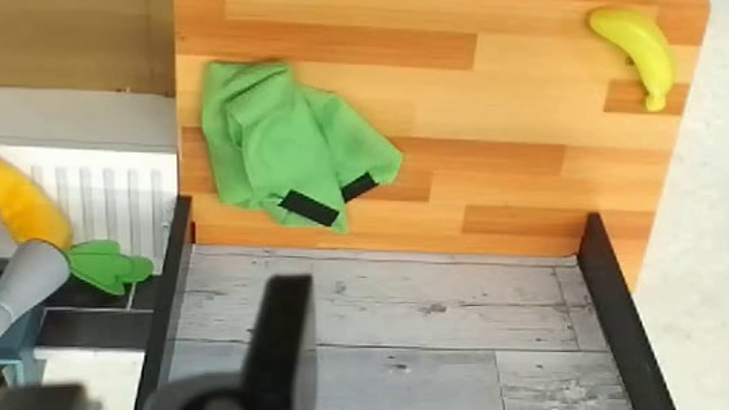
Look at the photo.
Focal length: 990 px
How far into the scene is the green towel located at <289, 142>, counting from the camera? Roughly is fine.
approximately 0.71 meters
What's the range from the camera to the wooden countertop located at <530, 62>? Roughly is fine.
approximately 0.72 meters
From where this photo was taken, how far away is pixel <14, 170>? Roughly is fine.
approximately 0.80 meters
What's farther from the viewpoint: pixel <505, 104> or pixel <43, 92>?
pixel <43, 92>
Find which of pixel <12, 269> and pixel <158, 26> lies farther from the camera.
pixel <158, 26>
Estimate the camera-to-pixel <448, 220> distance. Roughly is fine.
approximately 0.79 meters
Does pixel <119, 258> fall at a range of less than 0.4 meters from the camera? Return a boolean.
false
